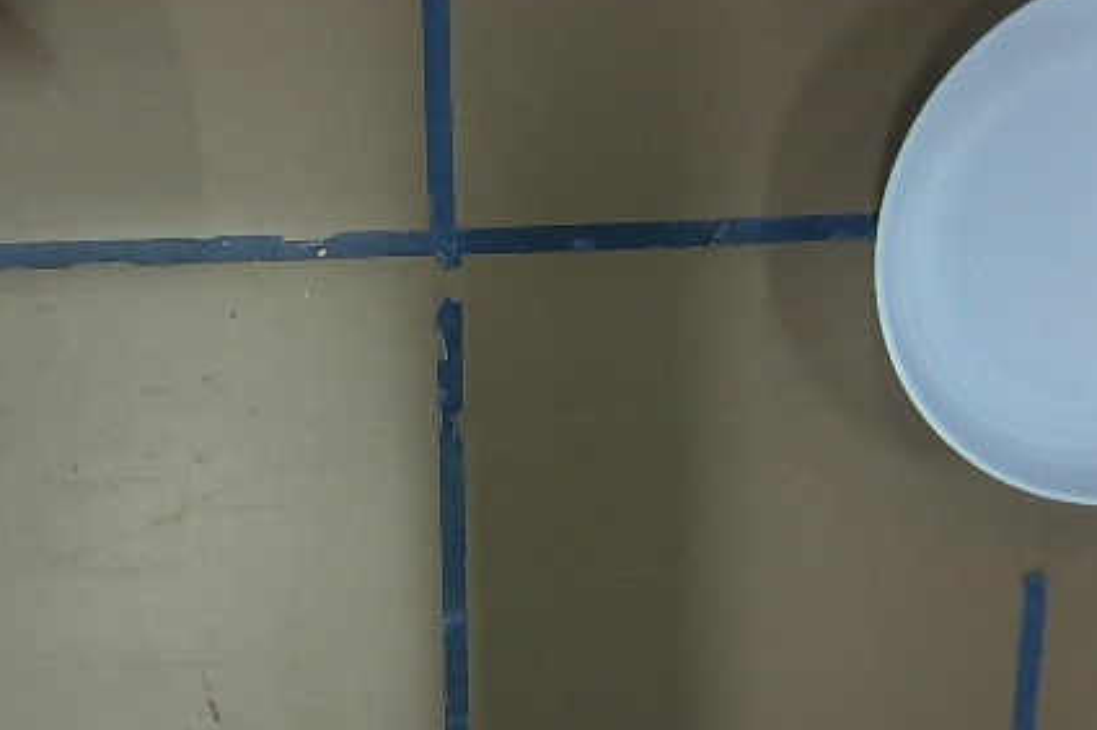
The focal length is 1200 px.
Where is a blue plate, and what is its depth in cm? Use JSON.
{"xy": [1067, 275], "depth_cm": 46.5}
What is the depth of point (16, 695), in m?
0.509
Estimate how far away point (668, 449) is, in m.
0.485
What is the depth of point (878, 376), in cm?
47.9
